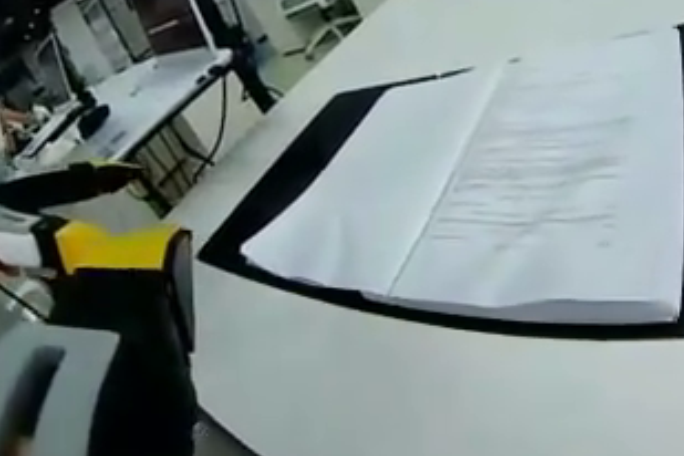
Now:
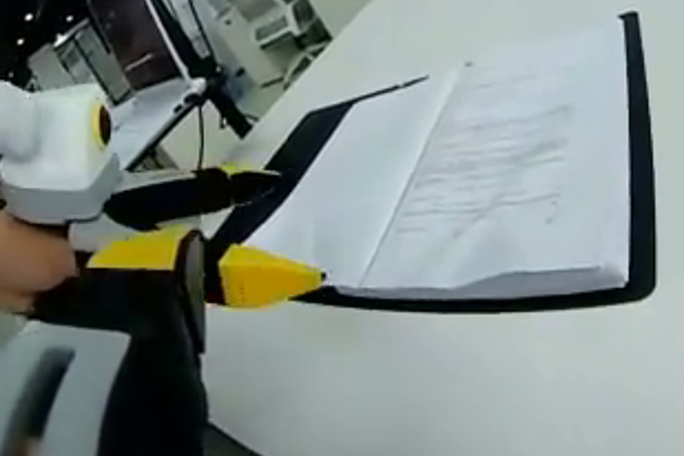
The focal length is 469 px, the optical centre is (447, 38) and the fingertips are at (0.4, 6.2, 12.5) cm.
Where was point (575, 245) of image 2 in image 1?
[631, 275]
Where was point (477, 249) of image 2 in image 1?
[522, 267]
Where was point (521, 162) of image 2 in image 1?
[572, 176]
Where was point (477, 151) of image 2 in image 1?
[523, 159]
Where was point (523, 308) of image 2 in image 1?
[566, 335]
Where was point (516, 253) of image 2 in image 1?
[567, 277]
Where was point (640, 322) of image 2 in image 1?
out of view
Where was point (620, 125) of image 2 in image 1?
[677, 144]
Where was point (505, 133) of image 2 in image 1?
[555, 142]
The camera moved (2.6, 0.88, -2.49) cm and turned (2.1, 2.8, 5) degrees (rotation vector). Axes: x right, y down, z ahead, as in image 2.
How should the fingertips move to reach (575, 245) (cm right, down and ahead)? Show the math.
In image 1: (631, 275)
Lens distortion: too large to triangulate
Depth ≈ 24.3 cm
Right of the camera ≈ 7.3 cm
Down from the camera ≈ 11.9 cm
Offset = (right, down, depth) - fingertips = (7.3, 11.9, 24.3) - (0.4, 6.2, 12.5) = (6.9, 5.7, 11.8) cm
Between the fingers? no
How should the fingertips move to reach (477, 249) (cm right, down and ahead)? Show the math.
In image 1: (522, 267)
Lens distortion: too large to triangulate
Depth ≈ 28.2 cm
Right of the camera ≈ 1.9 cm
Down from the camera ≈ 13.6 cm
Offset = (right, down, depth) - fingertips = (1.9, 13.6, 28.2) - (0.4, 6.2, 12.5) = (1.5, 7.4, 15.7) cm
Between the fingers? no
